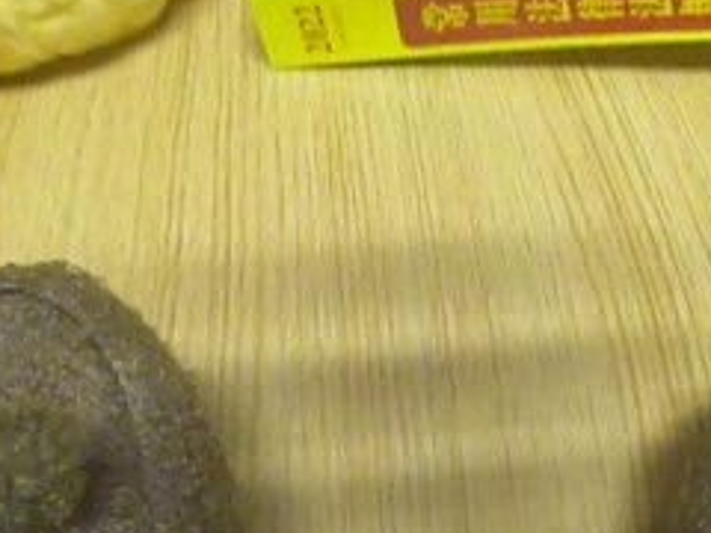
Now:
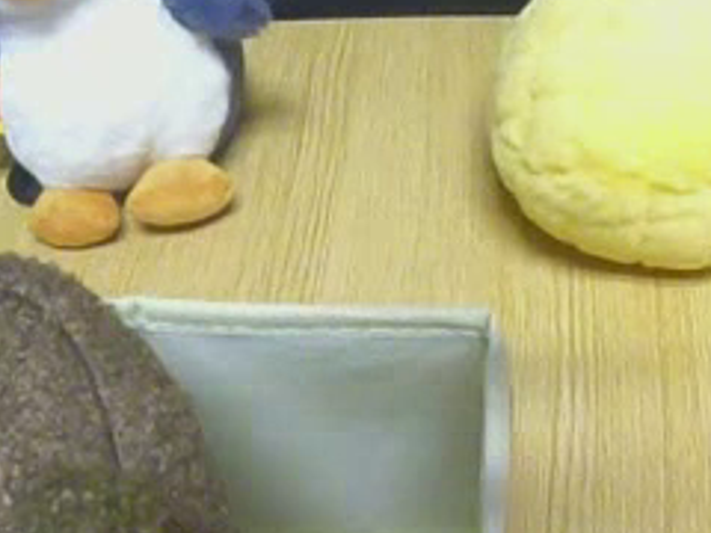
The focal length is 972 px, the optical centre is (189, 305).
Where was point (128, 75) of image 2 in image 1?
out of view
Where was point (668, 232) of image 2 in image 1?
out of view
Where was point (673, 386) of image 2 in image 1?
out of view
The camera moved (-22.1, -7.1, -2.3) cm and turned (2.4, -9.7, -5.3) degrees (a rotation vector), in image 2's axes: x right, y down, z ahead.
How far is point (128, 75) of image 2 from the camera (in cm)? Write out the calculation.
Match in image 1: out of view, so can't triangulate
Estimated depth ≈ 45.9 cm
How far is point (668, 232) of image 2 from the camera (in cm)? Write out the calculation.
Match in image 1: out of view, so can't triangulate
Estimated depth ≈ 36.7 cm
